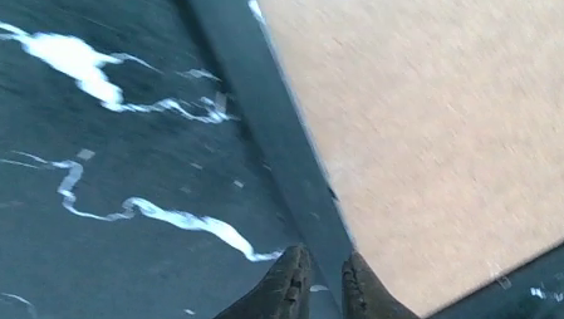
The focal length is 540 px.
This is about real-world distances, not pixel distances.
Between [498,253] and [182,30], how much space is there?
0.16 metres

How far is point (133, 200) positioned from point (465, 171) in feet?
0.39

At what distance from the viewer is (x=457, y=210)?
0.21 metres

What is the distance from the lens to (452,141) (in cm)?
19.2

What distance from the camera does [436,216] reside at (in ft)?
0.67

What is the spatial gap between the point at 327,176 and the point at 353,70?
37 millimetres

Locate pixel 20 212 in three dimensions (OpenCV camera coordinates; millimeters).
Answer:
(-79, 17, 172)

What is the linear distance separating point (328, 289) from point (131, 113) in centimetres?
10.6

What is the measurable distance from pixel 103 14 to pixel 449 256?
0.15 meters

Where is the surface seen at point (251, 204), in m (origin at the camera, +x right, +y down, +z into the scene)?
(-0.010, 0.016, 0.192)

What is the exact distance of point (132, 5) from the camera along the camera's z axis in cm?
15.5

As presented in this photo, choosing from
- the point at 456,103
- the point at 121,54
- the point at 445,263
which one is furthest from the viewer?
the point at 445,263

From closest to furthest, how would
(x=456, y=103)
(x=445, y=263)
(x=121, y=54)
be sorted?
(x=121, y=54)
(x=456, y=103)
(x=445, y=263)

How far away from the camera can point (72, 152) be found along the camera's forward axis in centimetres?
16.8

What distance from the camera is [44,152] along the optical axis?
16.6 centimetres

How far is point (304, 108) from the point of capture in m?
0.17

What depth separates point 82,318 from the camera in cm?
19.3

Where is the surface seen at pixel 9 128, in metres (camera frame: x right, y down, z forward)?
(-0.076, -0.008, 0.160)

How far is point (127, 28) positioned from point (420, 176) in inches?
4.28

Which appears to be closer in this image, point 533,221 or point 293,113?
point 293,113

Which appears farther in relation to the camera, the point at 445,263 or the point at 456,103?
the point at 445,263

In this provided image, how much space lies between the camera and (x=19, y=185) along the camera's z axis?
0.551 ft

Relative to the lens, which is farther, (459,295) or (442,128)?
(459,295)
